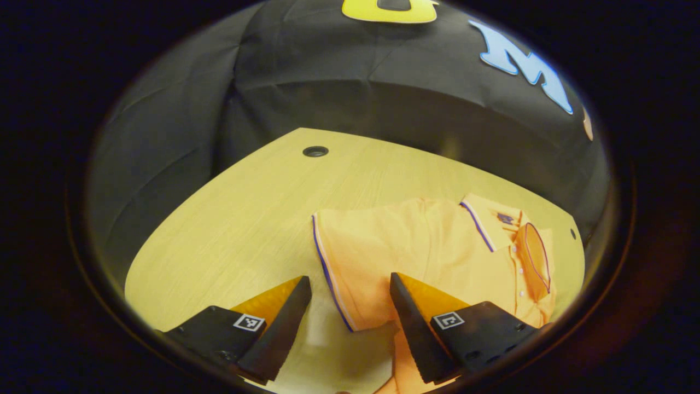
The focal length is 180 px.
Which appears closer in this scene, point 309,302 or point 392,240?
point 309,302

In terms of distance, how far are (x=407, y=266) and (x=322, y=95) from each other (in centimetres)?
53.1

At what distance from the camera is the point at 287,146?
39.8 cm

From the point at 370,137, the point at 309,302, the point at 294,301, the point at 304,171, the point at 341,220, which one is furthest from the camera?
the point at 370,137

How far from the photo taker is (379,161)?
36.0cm

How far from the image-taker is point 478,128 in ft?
1.093

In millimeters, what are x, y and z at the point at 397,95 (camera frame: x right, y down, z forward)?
(124, -313, 366)

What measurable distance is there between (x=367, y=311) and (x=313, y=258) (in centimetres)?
8.3

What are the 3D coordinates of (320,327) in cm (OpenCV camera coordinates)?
(-2.6, 12.5, 11.4)

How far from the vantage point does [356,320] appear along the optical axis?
0.119 m

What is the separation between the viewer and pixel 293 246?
0.603 ft

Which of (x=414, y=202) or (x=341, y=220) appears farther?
(x=414, y=202)

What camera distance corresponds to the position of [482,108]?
0.291 metres

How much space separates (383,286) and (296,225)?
0.430ft

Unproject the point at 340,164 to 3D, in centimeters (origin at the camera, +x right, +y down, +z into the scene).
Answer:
(-2.0, -8.1, 33.6)

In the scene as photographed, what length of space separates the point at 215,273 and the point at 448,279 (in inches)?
10.23

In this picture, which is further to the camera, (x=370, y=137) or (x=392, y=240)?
(x=370, y=137)

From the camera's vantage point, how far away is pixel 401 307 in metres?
0.102

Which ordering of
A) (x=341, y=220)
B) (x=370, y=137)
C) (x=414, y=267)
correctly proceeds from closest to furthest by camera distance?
(x=414, y=267)
(x=341, y=220)
(x=370, y=137)

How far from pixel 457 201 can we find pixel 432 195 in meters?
0.051

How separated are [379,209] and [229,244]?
20.7 cm

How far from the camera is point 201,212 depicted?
20.8cm

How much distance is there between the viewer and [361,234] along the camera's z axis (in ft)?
0.652
